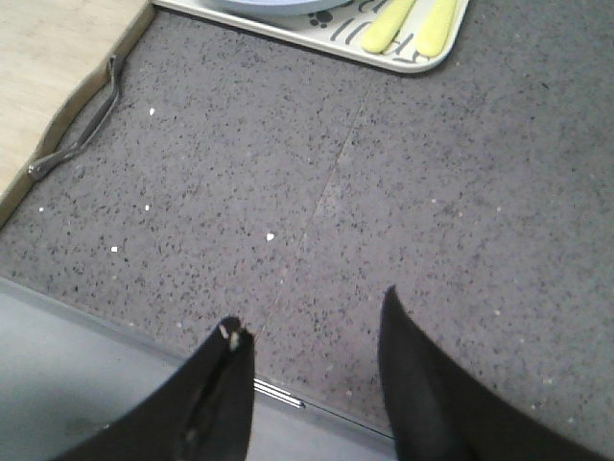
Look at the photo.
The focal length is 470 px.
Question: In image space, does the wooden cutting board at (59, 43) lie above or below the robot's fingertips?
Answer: Above.

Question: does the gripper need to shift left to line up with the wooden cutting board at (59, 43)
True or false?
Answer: True.

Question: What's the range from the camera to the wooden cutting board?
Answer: About 371 millimetres.

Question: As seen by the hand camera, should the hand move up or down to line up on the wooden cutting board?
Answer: Up.

